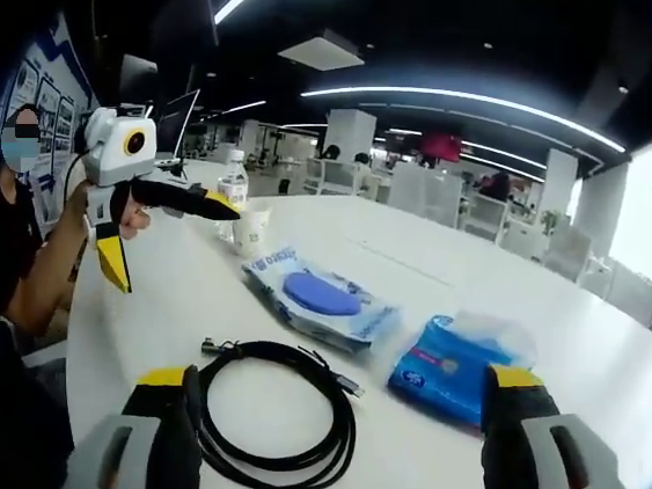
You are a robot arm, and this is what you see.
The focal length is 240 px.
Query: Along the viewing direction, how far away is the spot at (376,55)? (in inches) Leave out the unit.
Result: 110.3
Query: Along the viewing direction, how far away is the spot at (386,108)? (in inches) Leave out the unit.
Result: 178.8
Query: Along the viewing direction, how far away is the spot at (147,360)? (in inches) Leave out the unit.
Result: 6.8
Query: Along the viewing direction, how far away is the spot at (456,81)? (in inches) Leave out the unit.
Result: 108.8
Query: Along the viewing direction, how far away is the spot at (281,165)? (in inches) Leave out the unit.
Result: 202.0
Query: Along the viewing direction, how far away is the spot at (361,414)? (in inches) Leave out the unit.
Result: 6.6
